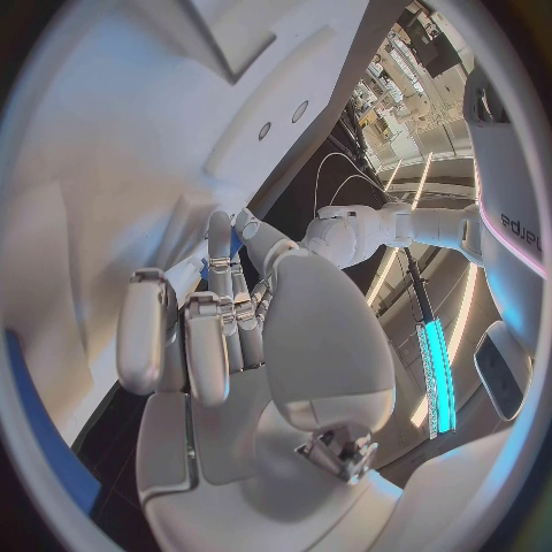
Pixel (234,136) appears at a camera distance of 7.5 cm.
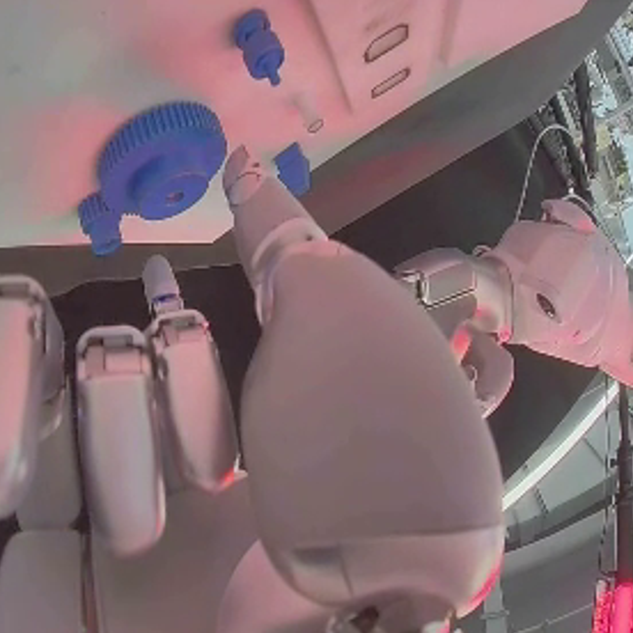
Pixel (455,308) appears at a camera distance of 21.1 cm.
